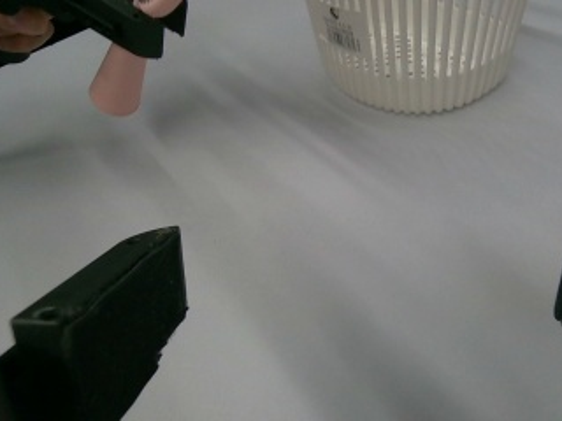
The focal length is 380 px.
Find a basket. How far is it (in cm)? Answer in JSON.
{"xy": [417, 53], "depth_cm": 22.4}
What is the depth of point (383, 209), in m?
0.222
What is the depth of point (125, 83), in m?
0.236
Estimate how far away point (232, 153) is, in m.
0.276
